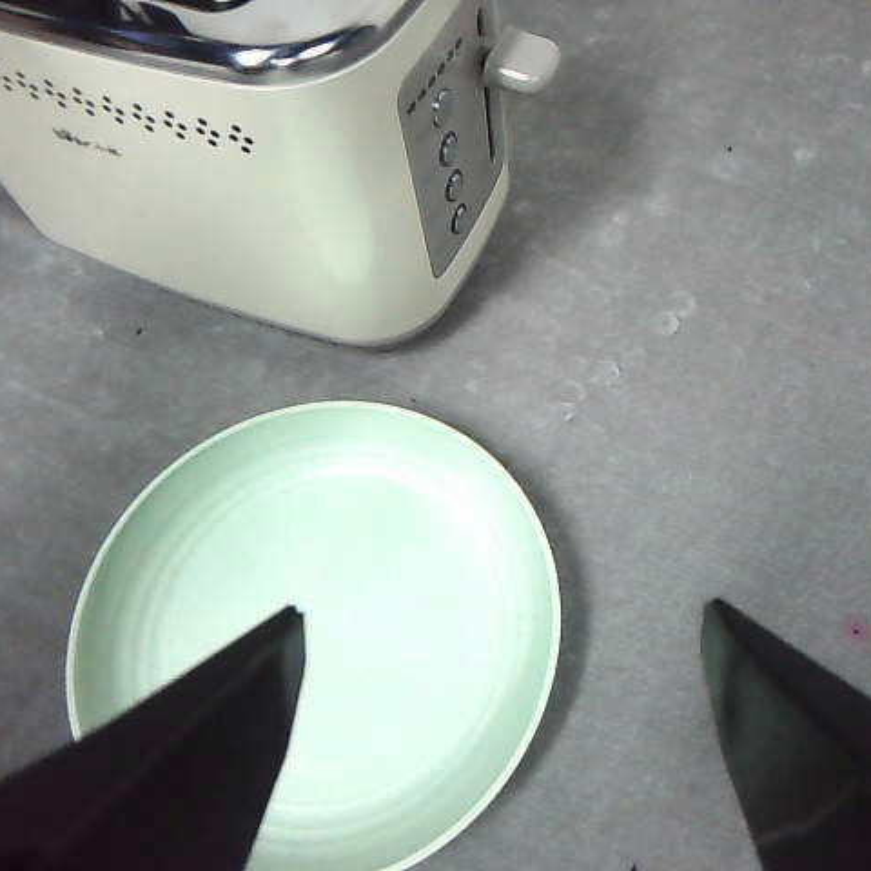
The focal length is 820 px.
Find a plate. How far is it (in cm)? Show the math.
Pixel: (362, 516)
Edge pixels: (145, 489), (513, 770)
Span in the image = sqrt((513 - 145)^2 + (770 - 489)^2) = 463 px
Physical span ≈ 19.7 cm
Depth = focal length * physical span / span in the image = 820 * 19.7 / 463 = 34.9 cm
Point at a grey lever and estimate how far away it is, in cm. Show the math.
Pixel: (521, 62)
Edge pixels: (490, 53), (552, 74)
Span in the image = sqrt((552 - 490)^2 + (74 - 53)^2) = 65 px
Physical span ≈ 2.7 cm
Depth = focal length * physical span / span in the image = 820 * 2.7 / 65 = 34.1 cm
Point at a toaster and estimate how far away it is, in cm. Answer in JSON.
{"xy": [289, 162], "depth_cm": 29.7}
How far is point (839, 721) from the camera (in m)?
0.09
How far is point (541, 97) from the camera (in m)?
0.51
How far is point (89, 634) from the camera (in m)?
0.34
